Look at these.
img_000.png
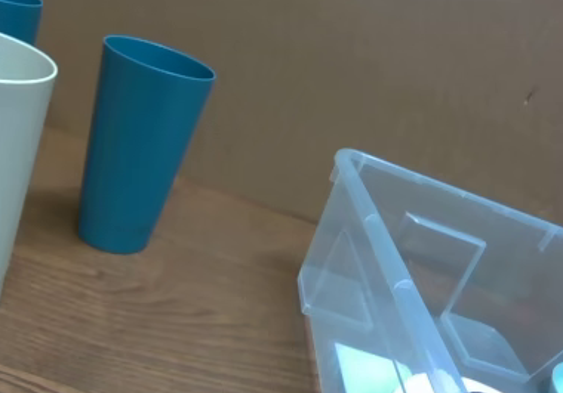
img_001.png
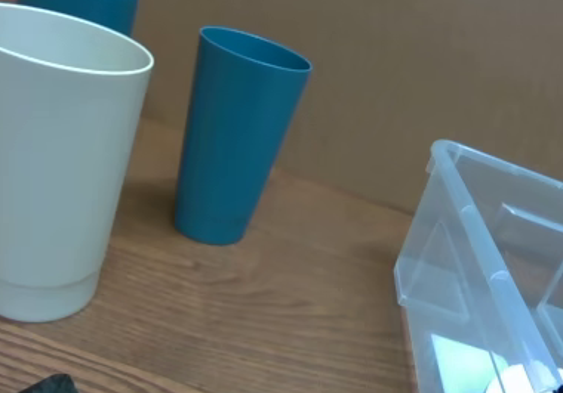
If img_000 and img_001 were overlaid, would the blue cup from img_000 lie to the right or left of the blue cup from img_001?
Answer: left
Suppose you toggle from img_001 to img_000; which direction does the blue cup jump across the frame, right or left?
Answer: left
